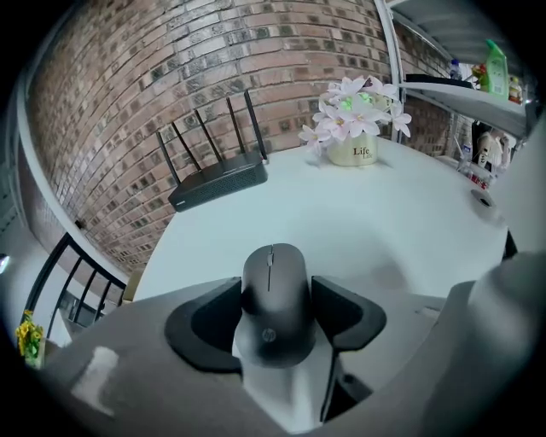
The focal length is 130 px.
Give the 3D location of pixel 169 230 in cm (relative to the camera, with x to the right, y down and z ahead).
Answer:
(-23.0, 3.5, 23.3)

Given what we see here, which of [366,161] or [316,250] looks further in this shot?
[366,161]

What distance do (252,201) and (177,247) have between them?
0.521 feet

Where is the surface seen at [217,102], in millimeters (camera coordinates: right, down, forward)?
(-197, -380, 334)

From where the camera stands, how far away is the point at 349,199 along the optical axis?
18.4cm

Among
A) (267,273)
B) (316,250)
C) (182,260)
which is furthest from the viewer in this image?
(182,260)

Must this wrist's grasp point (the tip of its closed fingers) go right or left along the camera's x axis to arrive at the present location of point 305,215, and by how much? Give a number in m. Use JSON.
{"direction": "right", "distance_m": 0.035}

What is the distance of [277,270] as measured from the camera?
3.87 inches

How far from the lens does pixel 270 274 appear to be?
0.318ft

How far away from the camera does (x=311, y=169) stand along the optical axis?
0.289 m

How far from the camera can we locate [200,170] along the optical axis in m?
0.373

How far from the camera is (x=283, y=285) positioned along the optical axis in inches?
3.55

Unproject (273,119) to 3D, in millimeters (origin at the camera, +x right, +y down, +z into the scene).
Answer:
(-6, -343, 400)

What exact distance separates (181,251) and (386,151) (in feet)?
1.883

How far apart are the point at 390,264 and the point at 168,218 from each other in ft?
2.723

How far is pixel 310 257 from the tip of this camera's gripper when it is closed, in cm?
3.7

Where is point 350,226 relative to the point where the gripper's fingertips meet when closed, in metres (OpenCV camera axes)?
(0.085, -0.038, 0.037)

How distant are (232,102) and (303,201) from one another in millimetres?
428

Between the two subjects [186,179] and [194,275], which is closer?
[194,275]

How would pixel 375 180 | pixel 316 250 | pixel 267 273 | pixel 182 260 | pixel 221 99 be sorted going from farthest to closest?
pixel 221 99 > pixel 375 180 > pixel 182 260 > pixel 316 250 > pixel 267 273

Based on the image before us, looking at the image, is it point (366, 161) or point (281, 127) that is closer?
point (366, 161)

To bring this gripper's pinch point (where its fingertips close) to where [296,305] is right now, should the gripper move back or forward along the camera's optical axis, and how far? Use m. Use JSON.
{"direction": "back", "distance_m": 0.030}

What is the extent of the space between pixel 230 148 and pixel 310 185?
0.368 meters

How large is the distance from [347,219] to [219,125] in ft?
1.611

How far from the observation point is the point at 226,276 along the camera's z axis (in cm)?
13.3

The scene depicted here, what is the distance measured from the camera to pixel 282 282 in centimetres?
9.2

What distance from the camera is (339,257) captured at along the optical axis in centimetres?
12.2
